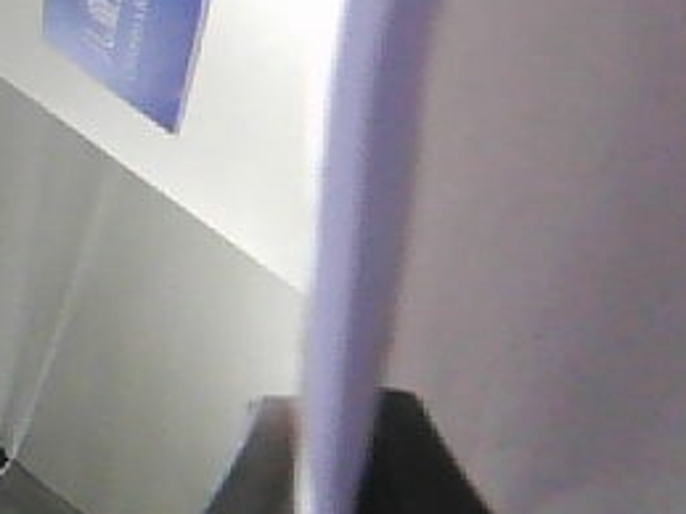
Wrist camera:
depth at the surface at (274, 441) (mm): 106
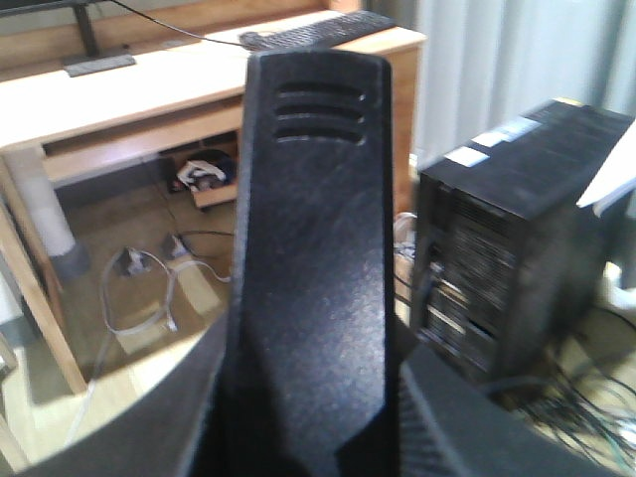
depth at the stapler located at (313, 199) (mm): 106
